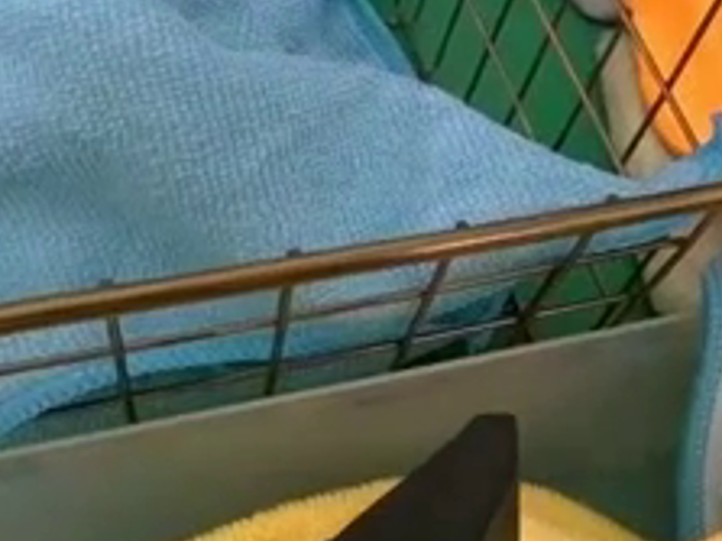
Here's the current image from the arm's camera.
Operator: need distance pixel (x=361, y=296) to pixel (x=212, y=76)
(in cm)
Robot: 4.9 centimeters
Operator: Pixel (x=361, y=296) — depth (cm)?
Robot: 20.4 centimeters
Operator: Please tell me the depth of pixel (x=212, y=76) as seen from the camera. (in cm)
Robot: 19.6 centimeters
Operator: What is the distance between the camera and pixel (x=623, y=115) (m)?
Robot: 0.361 meters
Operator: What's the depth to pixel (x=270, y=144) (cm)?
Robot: 20.1 centimeters
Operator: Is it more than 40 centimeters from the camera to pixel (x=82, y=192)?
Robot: nope
